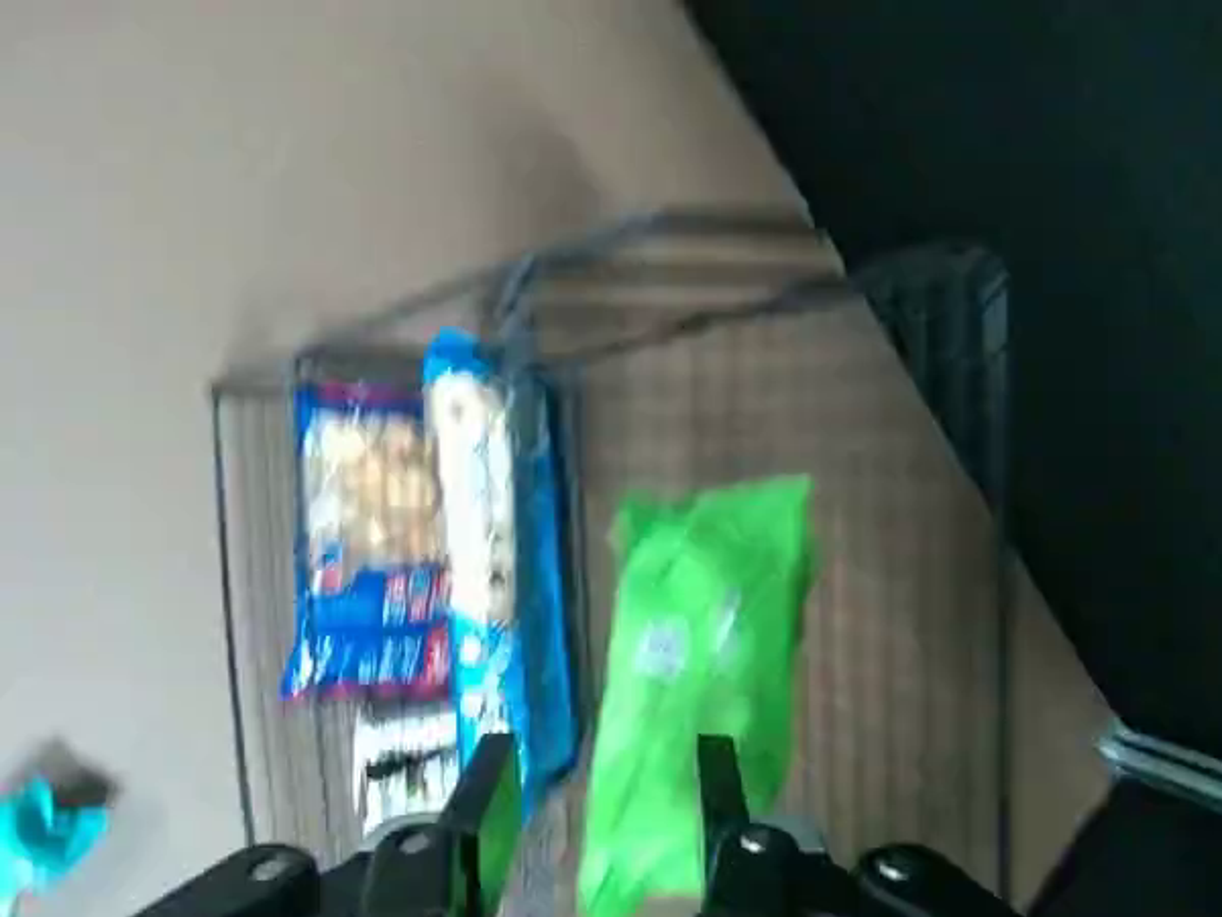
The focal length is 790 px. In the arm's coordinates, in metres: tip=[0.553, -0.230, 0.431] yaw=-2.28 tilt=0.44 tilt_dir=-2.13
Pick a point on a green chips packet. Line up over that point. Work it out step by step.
Green chips packet: at (693, 610)
Where the gripper would land: (391, 555)
Offset right in the image: about 0.041 m
Offset up in the image: about 0.020 m, after correcting for the viewing angle (in raw pixels, the point is below the landing spot)
Image right, in the arm's axes = (cos(yaw), sin(yaw)) = (cos(-2.28), sin(-2.28)) = (-0.651, -0.759)
Image up, in the arm's axes = (-sin(yaw), cos(yaw)) = (0.759, -0.651)
Move = offset right * image right + offset up * image up = 0.041 * (-0.651, -0.759) + 0.020 * (0.759, -0.651) = (-0.012, -0.044) m
New position = tip + move = (0.553, -0.230) + (-0.012, -0.044) = (0.541, -0.274) m
Length of the move = sqrt((-0.012)^2 + (-0.044)^2) = 0.046 m
Lined up already (within 0.02 m)? 0.046 >= 0.02, so no
